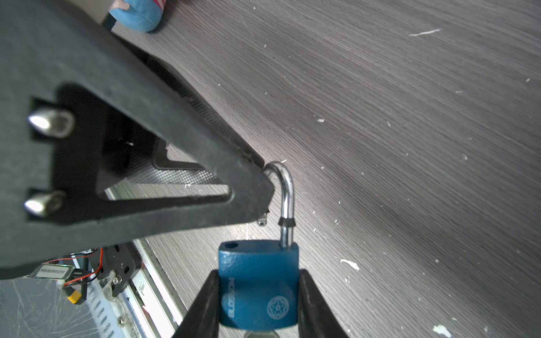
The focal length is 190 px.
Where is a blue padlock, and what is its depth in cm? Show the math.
Position in the image: (258, 265)
Endpoints: (219, 247), (297, 246)
Size in pixels = sqrt((297 - 219)**2 + (247 - 246)**2) = 78 px
Real size ~ 3.5 cm
Distance = focal length * real size / size in pixels = 190 * 3.5 / 78 = 8.5 cm
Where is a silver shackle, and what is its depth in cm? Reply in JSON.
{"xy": [286, 243], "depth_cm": 8.6}
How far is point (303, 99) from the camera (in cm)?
21.0
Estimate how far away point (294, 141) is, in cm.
20.8
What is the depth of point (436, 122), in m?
0.166
